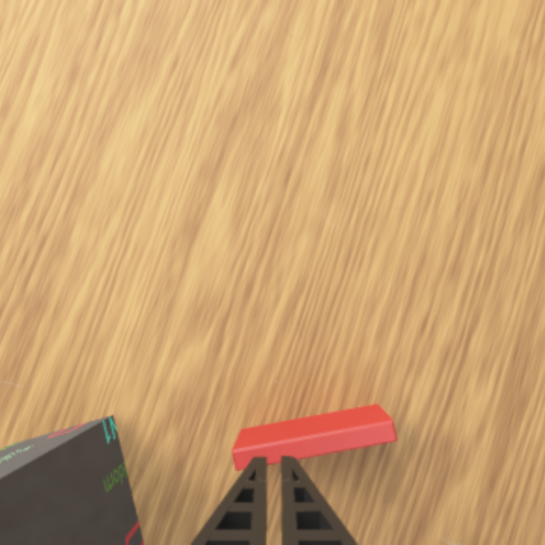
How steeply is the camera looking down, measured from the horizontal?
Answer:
84°
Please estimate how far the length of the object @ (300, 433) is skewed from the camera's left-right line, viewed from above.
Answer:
11°
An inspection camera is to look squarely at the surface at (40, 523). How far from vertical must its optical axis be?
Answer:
90°
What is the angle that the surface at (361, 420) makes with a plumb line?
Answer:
1°
